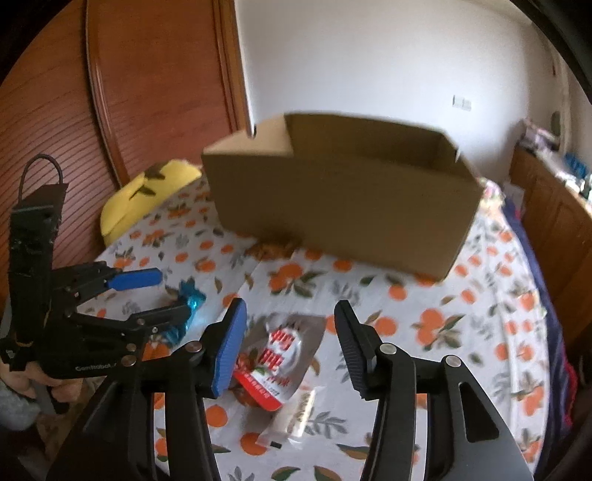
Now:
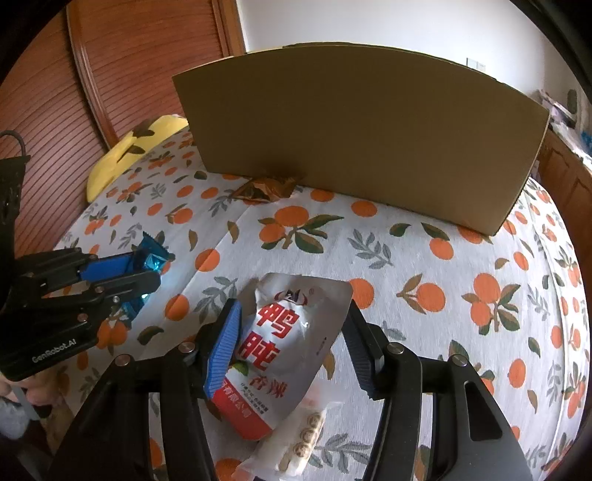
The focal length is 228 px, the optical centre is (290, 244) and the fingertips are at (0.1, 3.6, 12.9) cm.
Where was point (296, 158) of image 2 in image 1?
[294, 228]
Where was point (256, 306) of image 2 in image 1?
[267, 333]
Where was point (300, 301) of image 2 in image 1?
[295, 328]
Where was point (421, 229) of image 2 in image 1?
[384, 279]
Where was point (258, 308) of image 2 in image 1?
[269, 333]
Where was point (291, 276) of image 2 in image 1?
[289, 314]
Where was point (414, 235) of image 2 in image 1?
[378, 284]
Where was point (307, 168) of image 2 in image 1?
[303, 235]
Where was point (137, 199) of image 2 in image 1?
[163, 246]
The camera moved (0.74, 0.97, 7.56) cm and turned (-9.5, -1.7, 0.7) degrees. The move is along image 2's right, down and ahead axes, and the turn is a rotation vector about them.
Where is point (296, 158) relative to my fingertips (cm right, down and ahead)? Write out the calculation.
Same point in image 1: (294, 228)
Lens distortion: too large to triangulate
Estimated depth ≈ 17.8 cm
Right of the camera ≈ 0.5 cm
Down from the camera ≈ -7.1 cm
Offset = (right, down, depth) − fingertips = (0.5, -7.1, 17.8) − (0.1, 3.6, 12.9) = (0.4, -10.7, 4.9) cm
If I closed now, would that point be between the fingertips? no
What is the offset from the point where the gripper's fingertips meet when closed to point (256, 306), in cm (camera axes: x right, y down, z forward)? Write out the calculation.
Same point in image 1: (267, 333)
Lens distortion: small
Without the rotation = (267, 333) rotated by (9.5, 1.7, -0.7) degrees = (276, 292)
Disparity in x = 276 − 256 = 20 px
Pixels from centre = 276 − 290 = -14 px
Depth = (focal length × move right − pixels from centre × move ahead) ÷ disparity = (228 × 0.74 − (-14) × 7.56) ÷ 20 = (168.72 − (-105.84)) ÷ 20 = 274.56 ÷ 20 = 13.7 cm
Right of the camera ≈ -2.1 cm
Down from the camera ≈ 3.9 cm
Offset = (right, down, depth) − fingertips = (-2.1, 3.9, 13.7) − (0.1, 3.6, 12.9) = (-2.2, 0.3, 0.8) cm
If I closed now, would that point be between the fingertips? maybe
